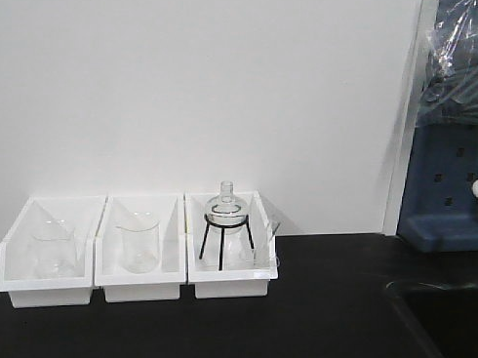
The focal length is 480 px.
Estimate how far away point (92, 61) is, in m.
0.885
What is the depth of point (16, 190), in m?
0.979
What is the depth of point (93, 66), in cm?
89.0
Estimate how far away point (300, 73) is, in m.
0.923
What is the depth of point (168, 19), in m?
0.864
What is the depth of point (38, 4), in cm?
83.9
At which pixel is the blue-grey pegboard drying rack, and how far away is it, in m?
(441, 212), 1.049 m
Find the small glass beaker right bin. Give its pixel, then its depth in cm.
(264, 243), 84.1 cm
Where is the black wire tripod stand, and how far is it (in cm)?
(222, 227), 86.6 cm
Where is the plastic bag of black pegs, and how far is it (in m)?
(475, 30), 0.863 m
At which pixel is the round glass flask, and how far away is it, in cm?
(224, 214), 87.3 cm
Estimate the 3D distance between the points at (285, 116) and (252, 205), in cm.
19.3
